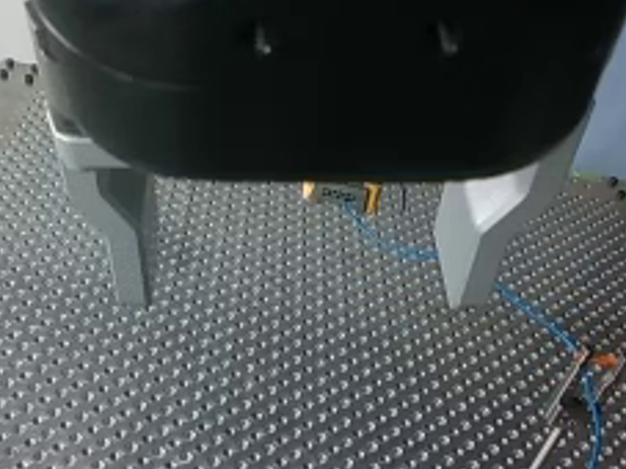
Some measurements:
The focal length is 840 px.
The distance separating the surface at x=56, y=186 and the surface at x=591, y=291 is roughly 22.0 inches.
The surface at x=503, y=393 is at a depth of 29.0 inches.
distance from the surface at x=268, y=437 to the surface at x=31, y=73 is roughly 23.4 inches
